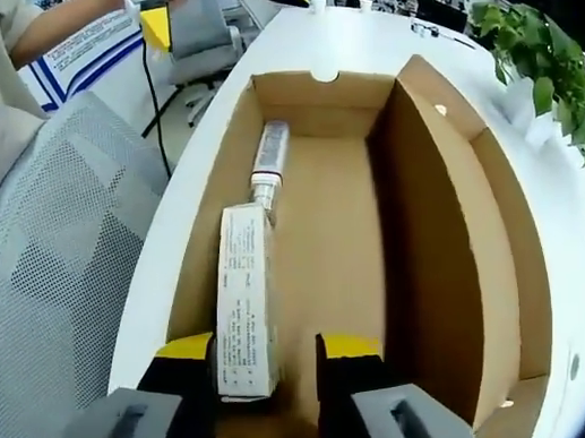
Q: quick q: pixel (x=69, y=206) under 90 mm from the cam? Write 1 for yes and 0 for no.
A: 0
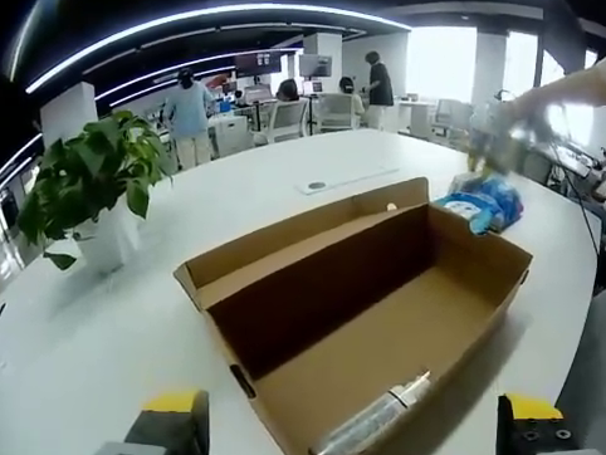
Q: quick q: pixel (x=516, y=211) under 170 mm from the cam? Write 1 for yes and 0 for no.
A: 0
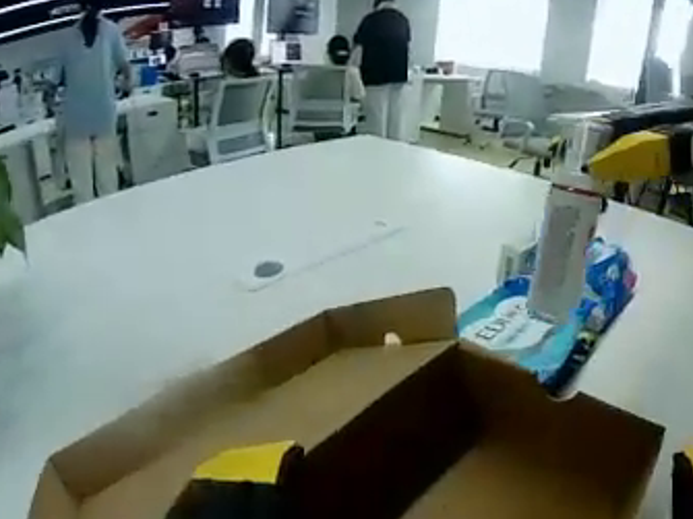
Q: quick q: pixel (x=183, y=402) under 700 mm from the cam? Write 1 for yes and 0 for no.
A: 1
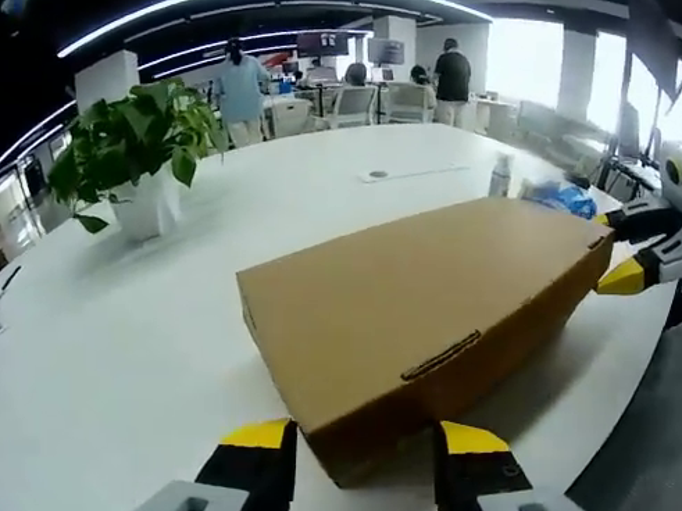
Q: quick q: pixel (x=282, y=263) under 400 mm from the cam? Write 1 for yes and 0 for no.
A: 1
